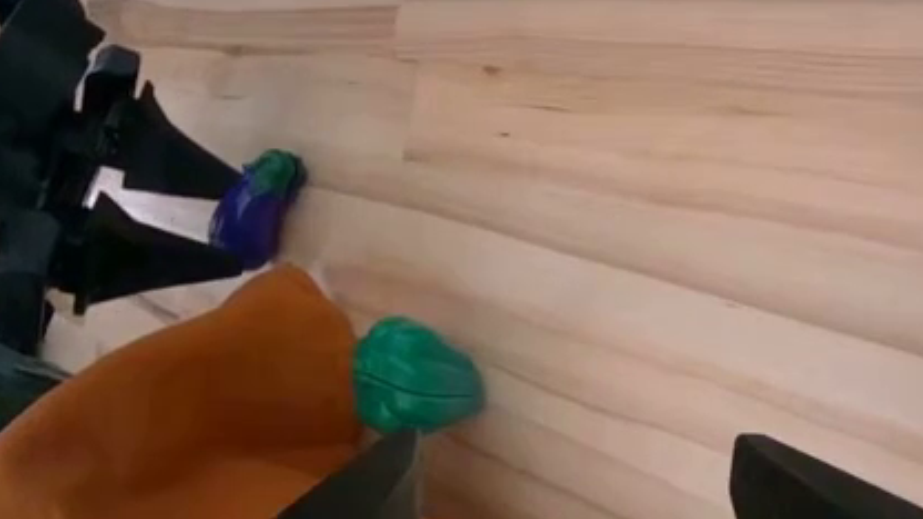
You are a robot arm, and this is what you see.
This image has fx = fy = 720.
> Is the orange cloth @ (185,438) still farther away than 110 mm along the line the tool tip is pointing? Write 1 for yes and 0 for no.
1
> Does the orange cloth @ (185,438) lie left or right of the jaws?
left
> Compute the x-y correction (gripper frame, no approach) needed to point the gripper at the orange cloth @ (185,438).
left 136 mm; down 76 mm
